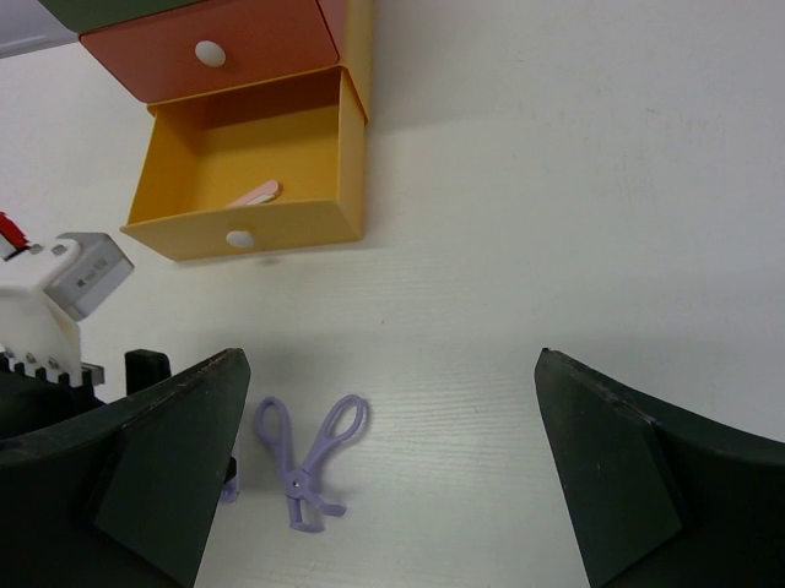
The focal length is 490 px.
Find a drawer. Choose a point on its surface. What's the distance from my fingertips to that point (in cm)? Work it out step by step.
Where the fingertips would meet: pixel (388, 359), depth ≈ 14.9 cm
Drawer: pixel (292, 131), depth ≈ 45.7 cm
Forward = object depth − fingertip depth = 45.7 − 14.9 = 30.8 cm
Right of the fingertips ≈ -9.1 cm
Down from the fingertips ≈ -17.3 cm
Straight-line distance = √(forward² + right² + down²) = √(30.8² + (-9.1)² + (-17.3)²) = 36.5 cm
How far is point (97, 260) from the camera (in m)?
0.24
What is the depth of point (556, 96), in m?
0.40
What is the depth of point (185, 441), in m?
0.11
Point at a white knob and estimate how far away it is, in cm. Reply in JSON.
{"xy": [209, 52], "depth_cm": 35.7}
